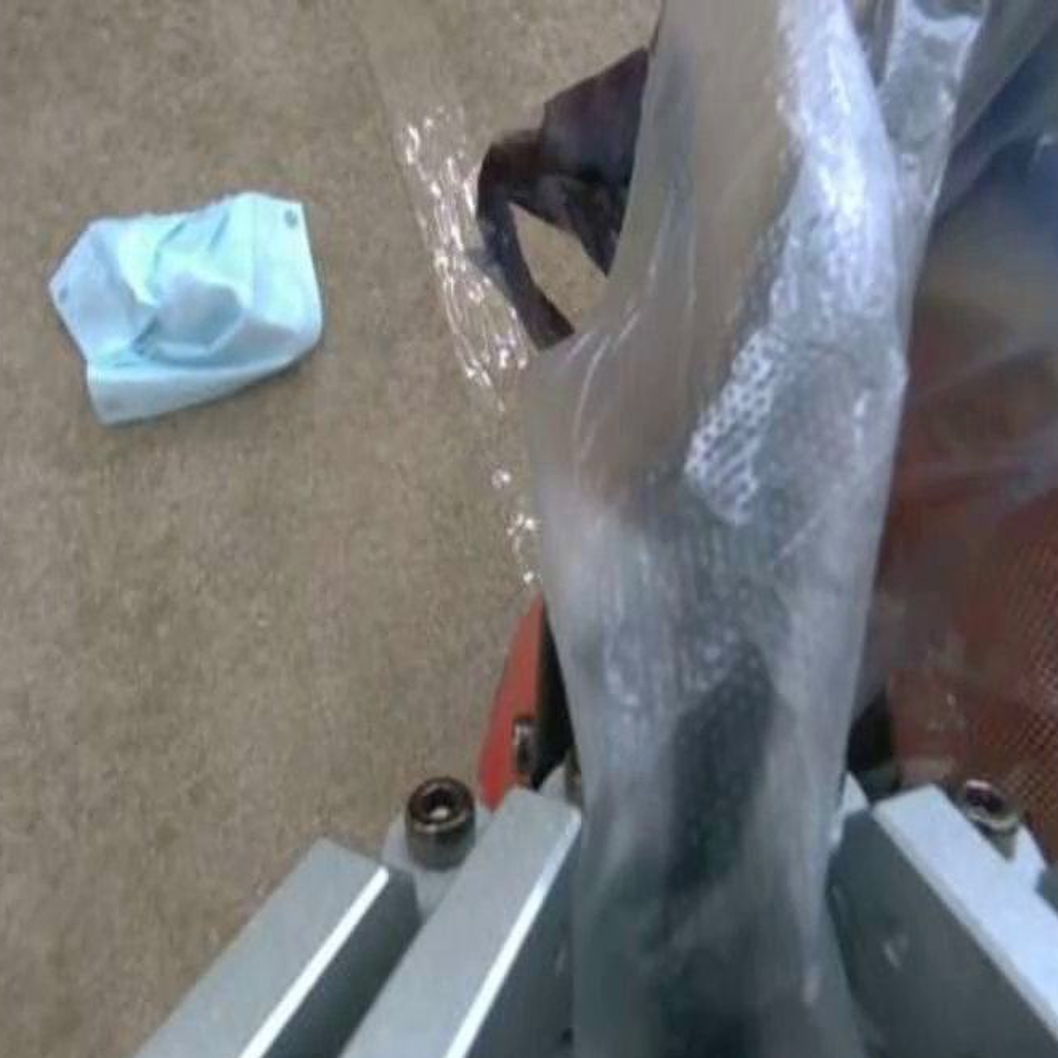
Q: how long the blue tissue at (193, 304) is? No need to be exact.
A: ~5 in
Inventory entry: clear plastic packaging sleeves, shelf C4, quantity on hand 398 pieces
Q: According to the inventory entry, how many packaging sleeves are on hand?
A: The entry lists 398 pieces on hand.
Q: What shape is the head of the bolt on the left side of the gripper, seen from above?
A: The bolt head is round.
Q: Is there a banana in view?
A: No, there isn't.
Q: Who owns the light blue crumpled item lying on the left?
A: The photo can't tell us who owns it.
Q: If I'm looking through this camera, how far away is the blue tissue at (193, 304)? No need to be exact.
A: ~14 in
